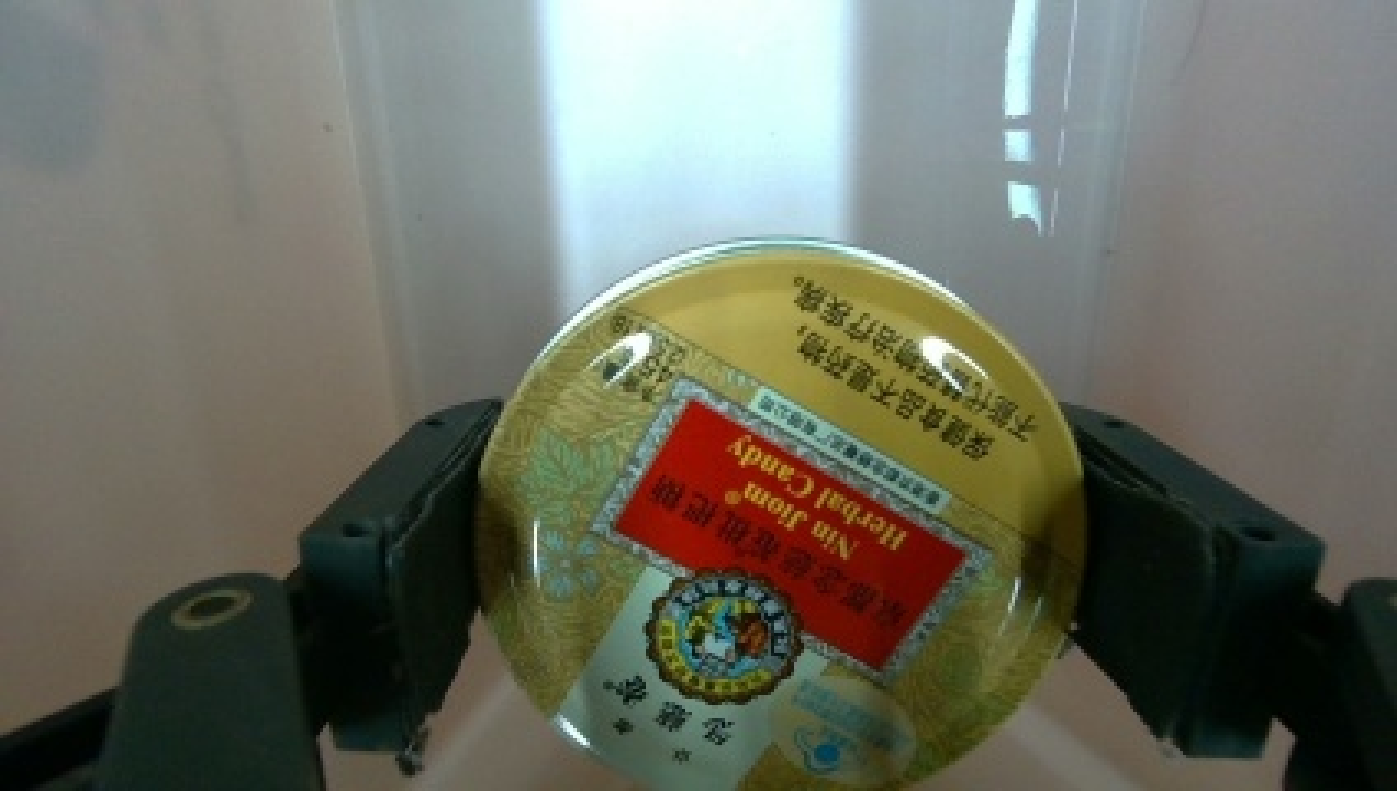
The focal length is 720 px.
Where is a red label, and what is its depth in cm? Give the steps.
Location: (736, 502)
Edge pixels: (653, 463), (921, 612)
Size in the image = sqrt((921 - 653)^2 + (612 - 463)^2) = 307 px
Actual size ≈ 3.1 cm
Depth = focal length * actual size / size in the image = 720 * 3.1 / 307 = 7.3 cm
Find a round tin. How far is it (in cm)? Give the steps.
Location: (782, 515)
Edge pixels: (479, 514), (1082, 514)
Size in the image = 1082 - 479 = 603 px
Actual size ≈ 6.1 cm
Depth = focal length * actual size / size in the image = 720 * 6.1 / 603 = 7.3 cm
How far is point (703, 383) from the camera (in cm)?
6.9
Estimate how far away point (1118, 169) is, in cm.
13.6
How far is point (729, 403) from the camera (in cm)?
6.9
